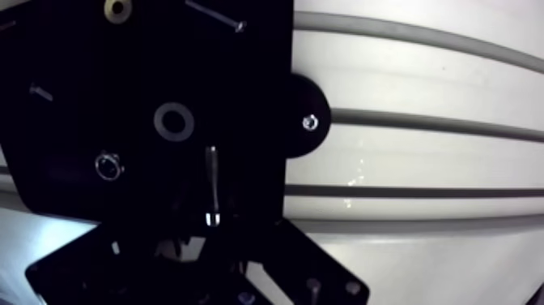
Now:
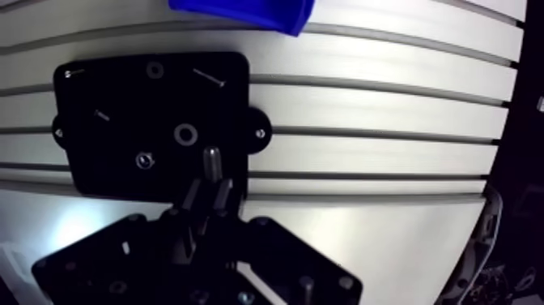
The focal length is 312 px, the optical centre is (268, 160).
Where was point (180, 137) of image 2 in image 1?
[165, 127]
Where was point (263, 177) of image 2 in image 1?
[307, 194]
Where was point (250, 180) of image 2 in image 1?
[286, 199]
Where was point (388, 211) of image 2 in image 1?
[479, 241]
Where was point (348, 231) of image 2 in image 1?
[422, 269]
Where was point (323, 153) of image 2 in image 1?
[408, 158]
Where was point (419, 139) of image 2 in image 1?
[532, 141]
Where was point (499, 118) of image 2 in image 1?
out of view
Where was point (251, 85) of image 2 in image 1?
[296, 33]
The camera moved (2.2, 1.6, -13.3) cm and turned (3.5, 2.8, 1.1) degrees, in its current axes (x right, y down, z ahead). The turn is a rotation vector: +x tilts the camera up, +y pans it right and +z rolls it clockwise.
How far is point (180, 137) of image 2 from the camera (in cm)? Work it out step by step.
Same point in image 1: (165, 127)
Lens distortion: small
With the camera's turn undone = (165, 127) rotated by (-3.5, -2.8, -1.1) degrees = (148, 148)
Disparity in x = 148 − 180 = -32 px
Pixels from centre = 148 − 268 = -120 px
Depth = (focal length × move right − pixels from centre × move ahead) ÷ disparity = (312 × 2.2 − (-120) × (-13.3)) ÷ (-32) = (686.4 − 1596) ÷ (-32) = -909.6 ÷ (-32) = 28.4 cm
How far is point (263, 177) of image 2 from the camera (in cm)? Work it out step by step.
Same point in image 1: (307, 194)
Lens distortion: small
With the camera's turn undone = (307, 194) rotated by (-3.5, -2.8, -1.1) degrees = (293, 213)
Disparity in y = 213 − 177 = 36 px
Pixels from centre = 213 − 160 = 53 px
Depth = (focal length × move down − pixels from centre × move ahead) ÷ disparity = (312 × 1.6 − 53 × (-13.3)) ÷ 36 = (499.2 − (-704.9)) ÷ 36 = 1204.1 ÷ 36 = 33.4 cm
